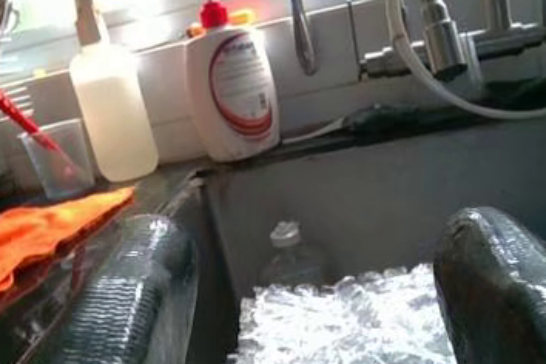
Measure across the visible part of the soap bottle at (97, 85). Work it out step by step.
True size ≈ 6.7 cm
Edge pixels: (75, 91), (137, 76)
Size in the image = √((137 - 75)² + (91 - 76)²) = 64 px
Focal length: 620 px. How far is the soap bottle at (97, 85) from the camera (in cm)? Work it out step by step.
Distance = focal length × true size / size in the image = 620 × 6.7 / 64 = 64.9 cm
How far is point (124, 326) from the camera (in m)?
0.068
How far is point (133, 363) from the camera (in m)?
0.065
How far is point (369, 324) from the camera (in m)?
0.197
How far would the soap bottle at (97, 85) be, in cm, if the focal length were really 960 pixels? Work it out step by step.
Distance = focal length × true size / size in the image = 960 × 6.7 / 64 = 100.5 cm
